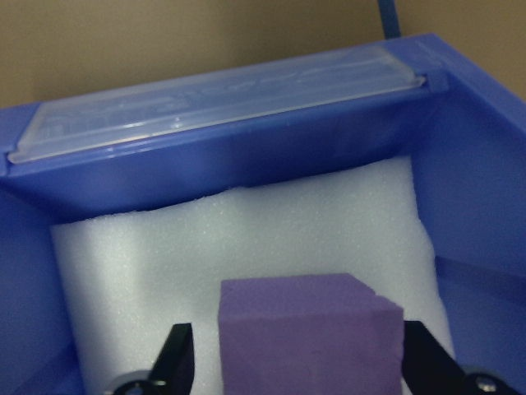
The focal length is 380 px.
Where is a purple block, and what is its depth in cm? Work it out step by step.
Location: (308, 334)
Edge pixels: (219, 334), (403, 334)
Size in the image = 403 - 219 = 184 px
True size ~ 5.7 cm
Depth = focal length * true size / size in the image = 380 * 5.7 / 184 = 11.8 cm
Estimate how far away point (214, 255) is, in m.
0.17
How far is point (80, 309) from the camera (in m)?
0.17
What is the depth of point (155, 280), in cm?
17.2
